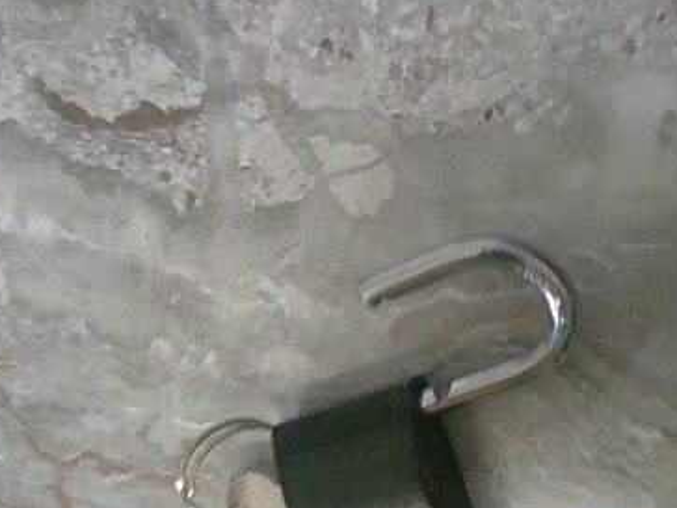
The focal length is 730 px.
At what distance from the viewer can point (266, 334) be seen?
0.136 metres

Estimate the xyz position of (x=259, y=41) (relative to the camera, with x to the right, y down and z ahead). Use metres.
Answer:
(-0.013, -0.036, 0.129)

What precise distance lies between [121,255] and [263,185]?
0.118ft

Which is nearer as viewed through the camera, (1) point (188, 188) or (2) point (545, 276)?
(2) point (545, 276)

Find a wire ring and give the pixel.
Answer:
[211, 466]

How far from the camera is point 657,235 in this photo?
103mm

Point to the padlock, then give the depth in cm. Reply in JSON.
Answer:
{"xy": [372, 484], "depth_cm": 11.4}

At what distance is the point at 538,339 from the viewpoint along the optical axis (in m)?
0.113

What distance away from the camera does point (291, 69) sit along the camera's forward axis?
0.416 ft

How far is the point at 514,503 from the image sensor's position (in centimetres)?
11.8

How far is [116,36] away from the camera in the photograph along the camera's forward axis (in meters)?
0.143

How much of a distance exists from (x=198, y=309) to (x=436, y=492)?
0.058m

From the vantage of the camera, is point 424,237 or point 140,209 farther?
point 140,209

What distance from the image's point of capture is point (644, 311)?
4.13 inches

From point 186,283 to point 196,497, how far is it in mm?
44

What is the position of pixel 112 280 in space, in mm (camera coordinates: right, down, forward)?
(-45, 5, 151)

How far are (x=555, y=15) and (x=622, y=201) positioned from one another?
1.15 inches

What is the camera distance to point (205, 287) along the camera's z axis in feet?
0.462
